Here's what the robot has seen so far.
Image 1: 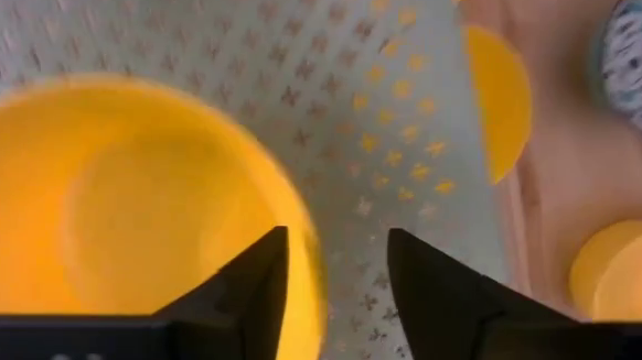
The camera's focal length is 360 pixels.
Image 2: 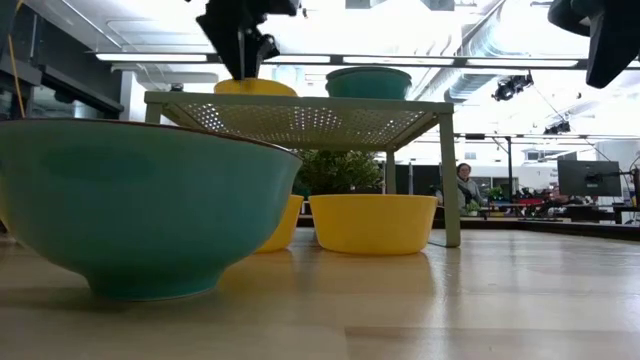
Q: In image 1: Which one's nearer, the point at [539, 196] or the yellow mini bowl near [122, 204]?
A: Between the point at [539, 196] and the yellow mini bowl near [122, 204], the one that comes first in depth is the yellow mini bowl near [122, 204].
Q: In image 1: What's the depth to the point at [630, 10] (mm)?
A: The point at [630, 10] is at a depth of 261mm.
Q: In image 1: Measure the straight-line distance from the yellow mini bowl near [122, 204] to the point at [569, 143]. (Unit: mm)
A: Between the yellow mini bowl near [122, 204] and the point at [569, 143], the distance is 322mm.
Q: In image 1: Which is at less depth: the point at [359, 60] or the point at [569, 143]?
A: When the point at [359, 60] and the point at [569, 143] are compared by distance to the camera, the closer is the point at [359, 60].
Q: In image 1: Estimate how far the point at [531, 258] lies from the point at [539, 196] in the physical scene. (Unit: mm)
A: The distance separating the point at [539, 196] and the point at [531, 258] is roughly 54mm.
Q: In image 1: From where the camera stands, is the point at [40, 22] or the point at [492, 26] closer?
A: Between the point at [40, 22] and the point at [492, 26], the one closer to the camera is the point at [40, 22].
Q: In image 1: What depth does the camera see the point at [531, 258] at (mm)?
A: The distance between the camera and the point at [531, 258] comes out to 307mm.
